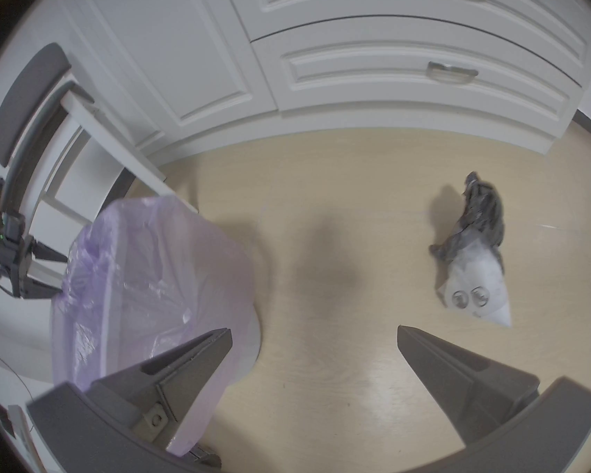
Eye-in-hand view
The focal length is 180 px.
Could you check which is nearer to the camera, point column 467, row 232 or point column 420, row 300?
Point column 467, row 232.
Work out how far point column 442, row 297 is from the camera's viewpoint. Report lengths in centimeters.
About 21.0 centimetres.
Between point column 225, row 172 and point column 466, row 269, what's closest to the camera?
Point column 466, row 269.
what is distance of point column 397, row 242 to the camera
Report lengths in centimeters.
About 26.9 centimetres.
